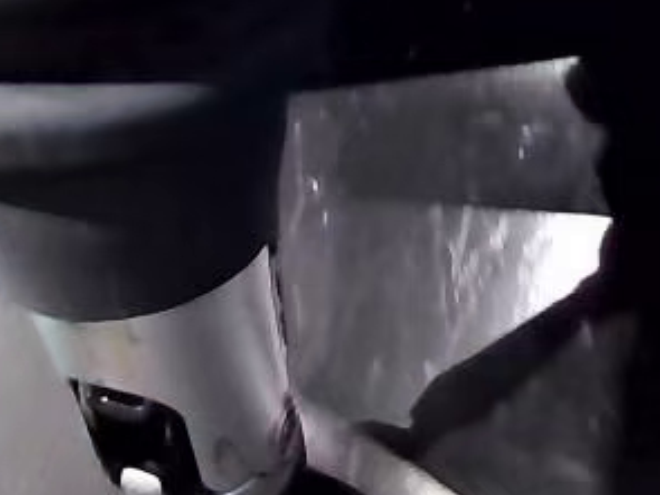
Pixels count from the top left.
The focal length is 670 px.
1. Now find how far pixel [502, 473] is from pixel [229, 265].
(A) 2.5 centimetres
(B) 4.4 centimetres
(B)
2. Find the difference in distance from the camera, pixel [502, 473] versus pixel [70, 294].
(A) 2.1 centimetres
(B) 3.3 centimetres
(A)
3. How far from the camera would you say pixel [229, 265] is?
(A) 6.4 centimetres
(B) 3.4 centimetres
(A)
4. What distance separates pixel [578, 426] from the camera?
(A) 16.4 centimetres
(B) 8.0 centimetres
(B)
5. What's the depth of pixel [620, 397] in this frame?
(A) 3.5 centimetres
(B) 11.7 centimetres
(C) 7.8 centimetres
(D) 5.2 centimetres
(C)
